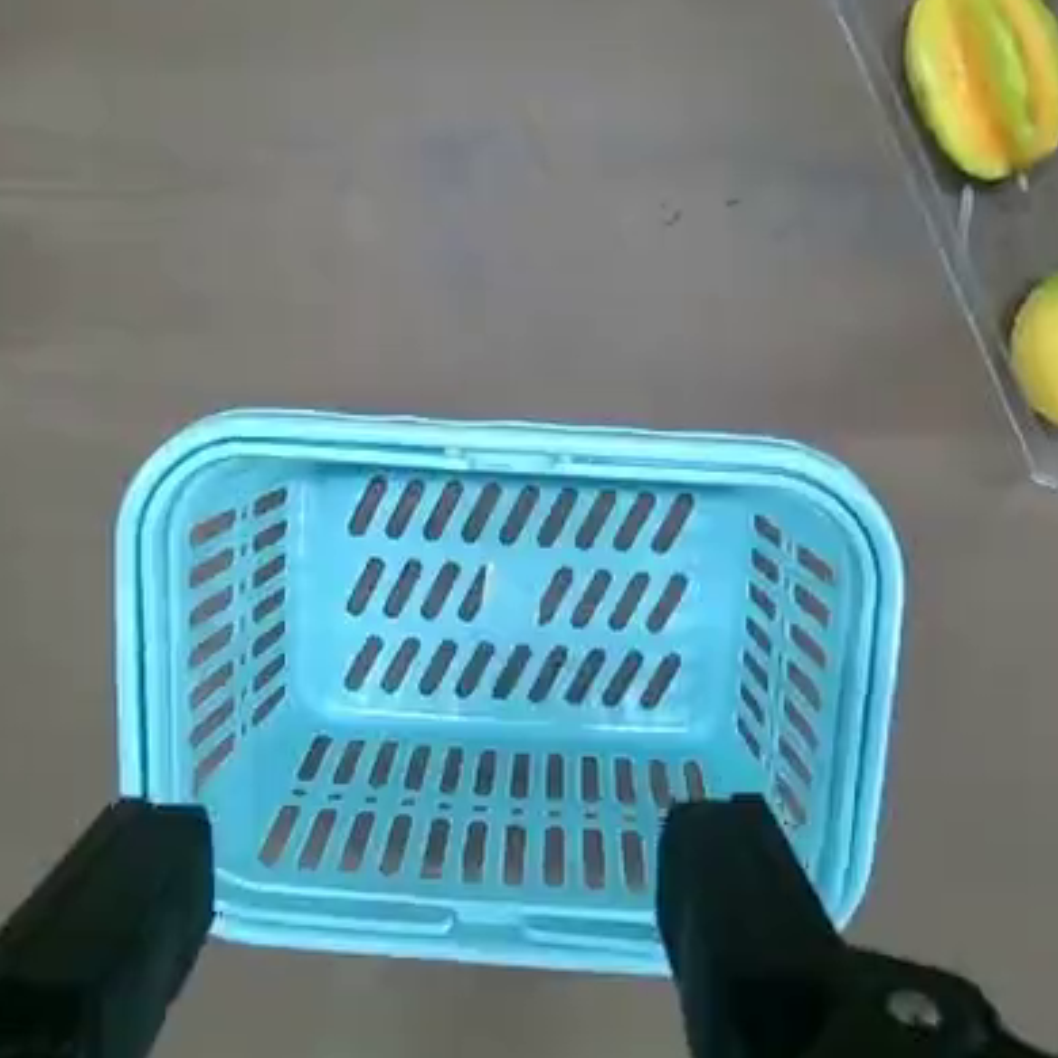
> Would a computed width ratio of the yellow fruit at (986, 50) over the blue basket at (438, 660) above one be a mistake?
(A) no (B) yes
(B) yes
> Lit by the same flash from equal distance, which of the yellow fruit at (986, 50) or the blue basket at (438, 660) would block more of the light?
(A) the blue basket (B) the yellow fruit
(A) the blue basket
